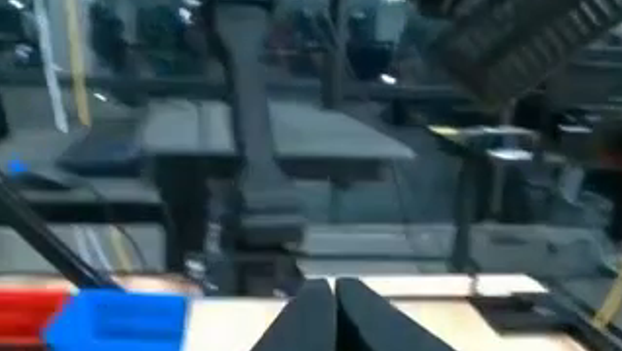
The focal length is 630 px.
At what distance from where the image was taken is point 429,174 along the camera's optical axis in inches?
141.29

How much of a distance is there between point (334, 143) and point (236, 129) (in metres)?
0.499

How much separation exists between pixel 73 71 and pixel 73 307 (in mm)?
3171

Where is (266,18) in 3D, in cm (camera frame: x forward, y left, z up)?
(75.4, 5.4, 18.5)

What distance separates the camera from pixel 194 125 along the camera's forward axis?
4.003 ft

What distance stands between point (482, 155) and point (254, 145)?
84.11 inches

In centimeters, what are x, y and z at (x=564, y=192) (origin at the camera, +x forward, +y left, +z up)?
(363.0, -141.5, -9.5)

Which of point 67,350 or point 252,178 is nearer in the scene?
point 67,350

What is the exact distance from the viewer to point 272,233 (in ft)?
2.161

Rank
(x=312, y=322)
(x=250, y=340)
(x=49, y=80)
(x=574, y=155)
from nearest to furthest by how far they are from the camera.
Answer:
(x=312, y=322), (x=250, y=340), (x=574, y=155), (x=49, y=80)

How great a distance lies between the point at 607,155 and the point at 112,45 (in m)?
2.542

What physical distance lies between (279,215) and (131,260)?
442mm

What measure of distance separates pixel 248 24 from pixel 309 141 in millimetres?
482

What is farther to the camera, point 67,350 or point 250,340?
point 67,350

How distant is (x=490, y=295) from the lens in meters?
0.815

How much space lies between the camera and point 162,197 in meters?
1.075

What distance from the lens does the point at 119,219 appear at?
105.2 cm

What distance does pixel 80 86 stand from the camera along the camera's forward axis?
3522 mm

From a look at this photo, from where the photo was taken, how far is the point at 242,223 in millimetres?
650

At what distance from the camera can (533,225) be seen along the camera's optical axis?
367.7 centimetres

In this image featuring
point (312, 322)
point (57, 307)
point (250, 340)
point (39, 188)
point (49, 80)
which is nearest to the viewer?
point (312, 322)

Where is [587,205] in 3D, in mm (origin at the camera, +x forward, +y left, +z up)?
(3612, -1538, -171)
